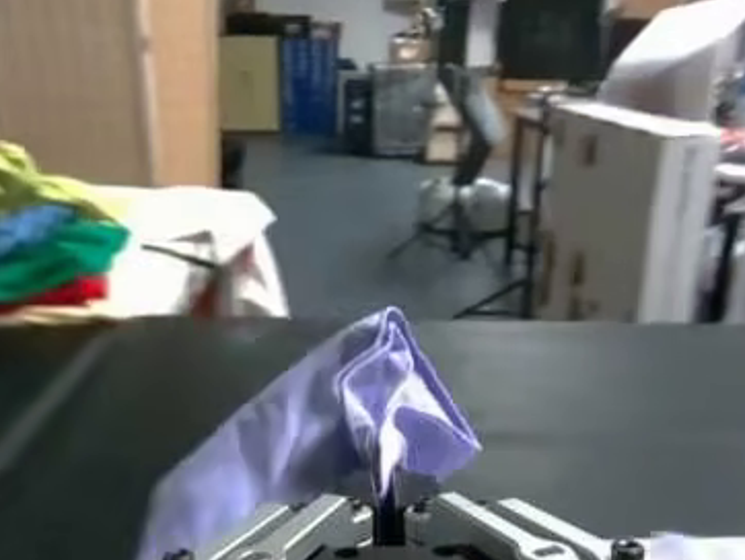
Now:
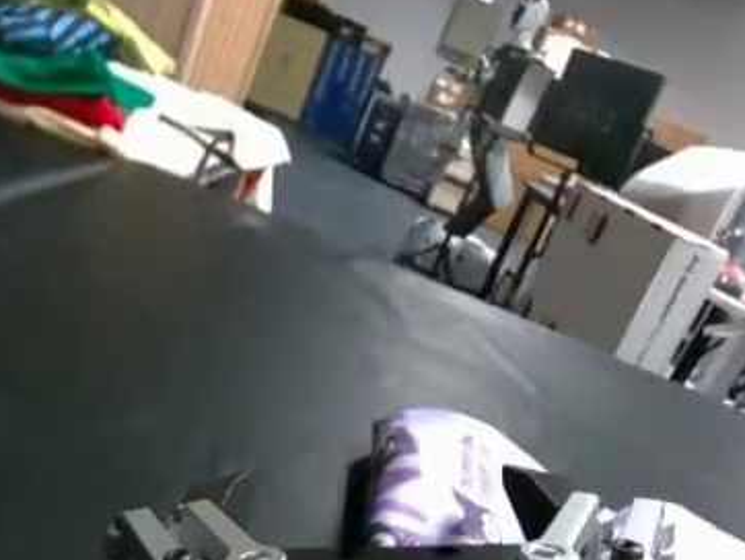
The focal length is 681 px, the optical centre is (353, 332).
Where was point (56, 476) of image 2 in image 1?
out of view
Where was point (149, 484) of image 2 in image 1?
out of view
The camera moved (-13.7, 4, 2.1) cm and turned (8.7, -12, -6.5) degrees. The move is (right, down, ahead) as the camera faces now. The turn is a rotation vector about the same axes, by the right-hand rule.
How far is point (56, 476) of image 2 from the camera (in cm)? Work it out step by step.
In image 1: out of view, so can't triangulate
Depth ≈ 24.4 cm
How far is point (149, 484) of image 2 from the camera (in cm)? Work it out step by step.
In image 1: out of view, so can't triangulate
Depth ≈ 25.5 cm
